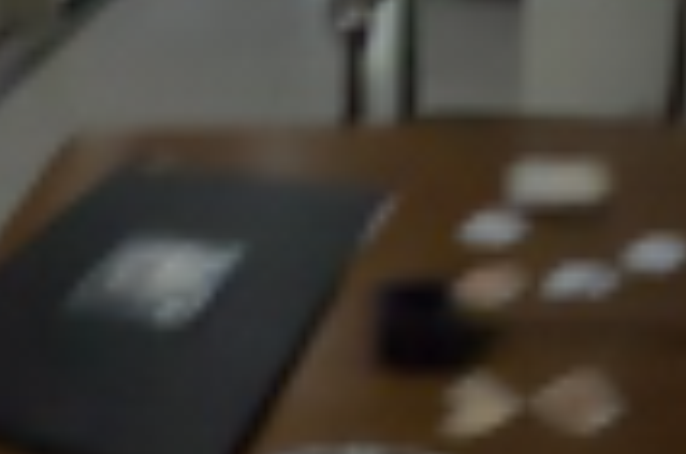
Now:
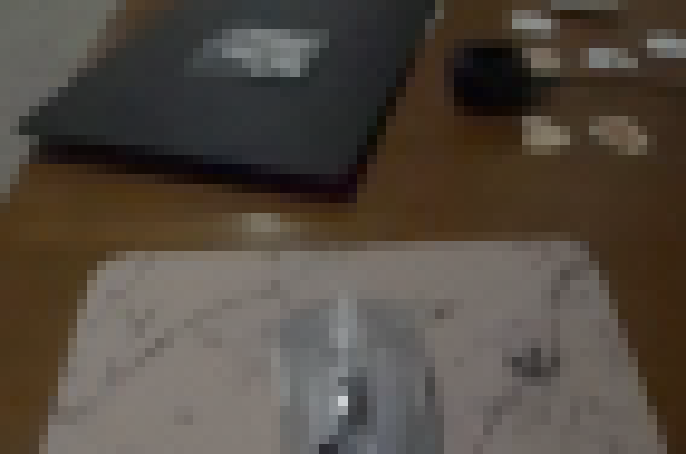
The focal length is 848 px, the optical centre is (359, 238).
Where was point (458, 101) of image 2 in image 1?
[380, 352]
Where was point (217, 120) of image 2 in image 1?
[81, 384]
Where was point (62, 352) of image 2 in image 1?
out of view
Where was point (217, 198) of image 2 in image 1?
out of view
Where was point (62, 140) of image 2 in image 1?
out of view
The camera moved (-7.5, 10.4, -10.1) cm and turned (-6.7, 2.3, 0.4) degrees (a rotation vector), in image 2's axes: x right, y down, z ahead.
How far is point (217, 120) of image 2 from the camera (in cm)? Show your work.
Same point in image 1: (81, 384)
Lens distortion: too large to triangulate
Estimated depth ≈ 53.5 cm
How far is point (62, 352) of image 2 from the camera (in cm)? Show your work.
Same point in image 1: out of view, so can't triangulate
Estimated depth ≈ 38.8 cm
